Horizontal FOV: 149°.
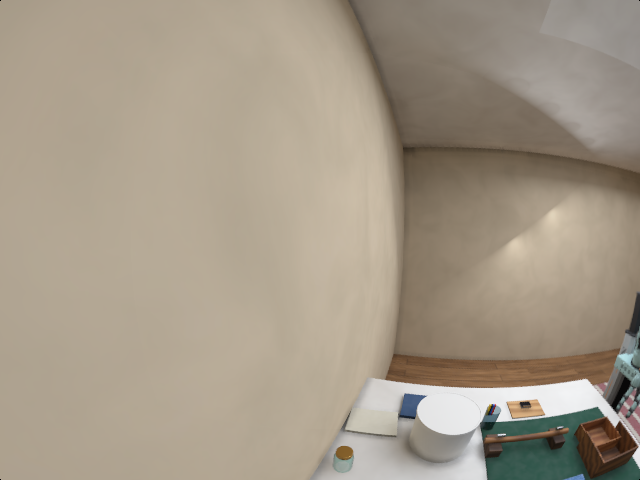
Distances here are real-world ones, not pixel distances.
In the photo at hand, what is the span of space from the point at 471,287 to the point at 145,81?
3125 mm

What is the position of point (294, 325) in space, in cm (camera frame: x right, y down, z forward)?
(-4.8, 16.3, 43.6)

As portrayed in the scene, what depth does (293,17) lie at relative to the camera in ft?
1.18

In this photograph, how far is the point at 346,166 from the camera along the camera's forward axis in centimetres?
68.4

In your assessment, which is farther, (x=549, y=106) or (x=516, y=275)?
(x=516, y=275)

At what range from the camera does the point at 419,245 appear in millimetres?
2723

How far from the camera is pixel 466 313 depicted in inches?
97.43

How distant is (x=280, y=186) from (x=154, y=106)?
0.24 meters

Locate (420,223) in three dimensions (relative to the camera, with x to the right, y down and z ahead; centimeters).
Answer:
(120.5, -19.8, 271.1)

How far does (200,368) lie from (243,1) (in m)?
0.52

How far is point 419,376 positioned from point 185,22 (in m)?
3.03

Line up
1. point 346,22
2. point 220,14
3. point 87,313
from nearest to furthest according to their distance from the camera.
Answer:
1. point 87,313
2. point 220,14
3. point 346,22

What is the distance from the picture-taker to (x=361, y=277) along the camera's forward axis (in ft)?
2.93

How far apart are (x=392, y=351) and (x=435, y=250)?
4.369 feet

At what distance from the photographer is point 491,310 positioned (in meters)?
2.34

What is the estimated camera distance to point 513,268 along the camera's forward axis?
222.3 cm

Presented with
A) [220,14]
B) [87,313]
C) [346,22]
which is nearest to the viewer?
[87,313]

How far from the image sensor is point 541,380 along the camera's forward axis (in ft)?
5.10

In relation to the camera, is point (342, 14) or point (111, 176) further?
point (342, 14)

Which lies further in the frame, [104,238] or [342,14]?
[342,14]

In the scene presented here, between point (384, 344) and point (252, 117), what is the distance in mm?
1891

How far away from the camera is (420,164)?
105.54 inches

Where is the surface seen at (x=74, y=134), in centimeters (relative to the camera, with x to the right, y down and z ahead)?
(-18.8, -8.1, 10.2)
